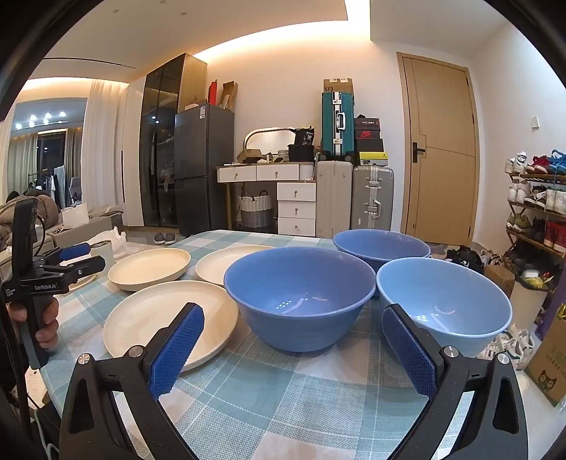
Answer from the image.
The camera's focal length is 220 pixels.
What depth does the camera see the surface at (356, 125) at in m? Just the number.
=> 1.90
Compared to the surface at (325, 175), how much farther from the lens is the surface at (157, 202) in m? Just the number.
=> 0.82
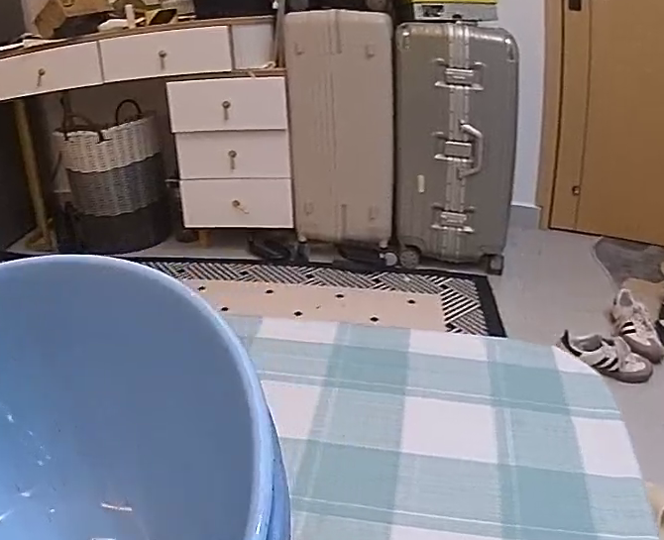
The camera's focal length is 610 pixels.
What depth does the camera see the surface at (410, 114) at in m? Just the number.
=> 1.92
Compared to the surface at (480, 406), how much farther from the lens is the surface at (291, 322) in m? Just the number.
=> 0.13
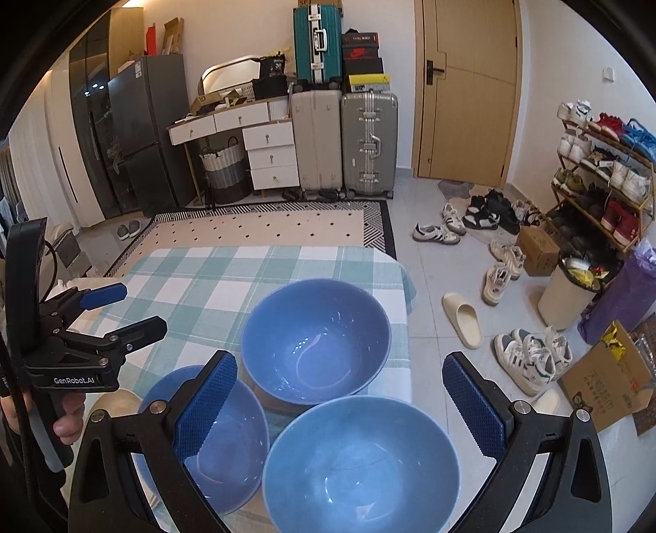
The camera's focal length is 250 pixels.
What depth does the camera see the surface at (311, 392) at in m? Just the number.
=> 0.33
Compared to the surface at (204, 362), how much farther from the lens is the surface at (398, 292) in m? Just the number.
=> 0.10
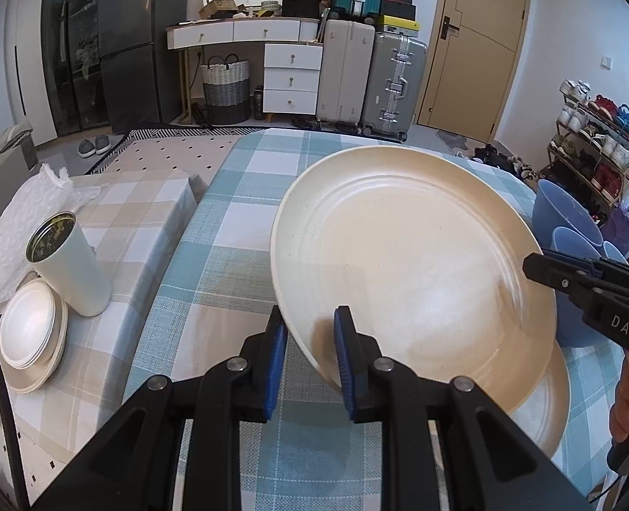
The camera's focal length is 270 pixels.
What depth does the camera see the surface at (222, 112) at in m? Just the number.
=> 1.93
Compared to the surface at (487, 302), how much farther from the lens is the surface at (189, 152) in m? Just the number.
=> 1.48
